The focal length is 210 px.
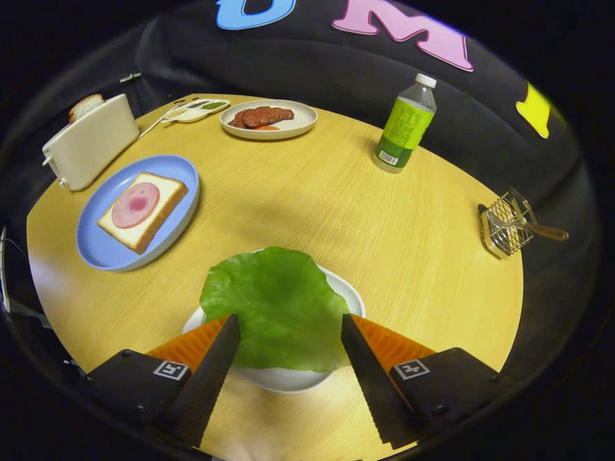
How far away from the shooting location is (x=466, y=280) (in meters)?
0.22

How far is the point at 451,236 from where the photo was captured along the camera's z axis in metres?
0.26

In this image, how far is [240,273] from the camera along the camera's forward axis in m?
0.16

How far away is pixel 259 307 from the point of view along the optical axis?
0.494 ft

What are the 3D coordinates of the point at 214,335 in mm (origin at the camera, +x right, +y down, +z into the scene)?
(-56, 74, 105)

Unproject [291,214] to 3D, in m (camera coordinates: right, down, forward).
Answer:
(-0.019, -0.021, 0.244)

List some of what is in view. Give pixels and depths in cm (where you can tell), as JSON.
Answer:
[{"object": "cream toaster", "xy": [88, 144]}, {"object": "wire fry basket", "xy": [510, 224]}, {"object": "round pink ham slice", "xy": [136, 203], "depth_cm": 19.5}, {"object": "white tray", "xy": [350, 296], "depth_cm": 17.7}, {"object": "green-labelled bottle", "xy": [405, 125], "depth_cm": 24.9}, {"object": "green lettuce leaf", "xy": [280, 307], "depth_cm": 15.3}]

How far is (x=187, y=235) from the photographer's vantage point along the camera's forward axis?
209 millimetres

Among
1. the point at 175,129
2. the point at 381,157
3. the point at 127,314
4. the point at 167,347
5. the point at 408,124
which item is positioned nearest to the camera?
the point at 167,347

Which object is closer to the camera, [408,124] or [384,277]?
[384,277]

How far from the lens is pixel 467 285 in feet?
0.70

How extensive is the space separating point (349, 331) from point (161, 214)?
0.770 ft

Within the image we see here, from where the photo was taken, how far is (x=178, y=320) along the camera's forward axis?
0.15m

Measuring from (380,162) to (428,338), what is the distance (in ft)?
1.00

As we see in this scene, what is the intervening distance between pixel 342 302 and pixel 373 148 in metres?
0.35

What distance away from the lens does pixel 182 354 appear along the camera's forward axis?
0.08 m

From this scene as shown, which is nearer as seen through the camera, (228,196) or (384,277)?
(384,277)

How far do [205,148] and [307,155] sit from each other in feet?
0.60
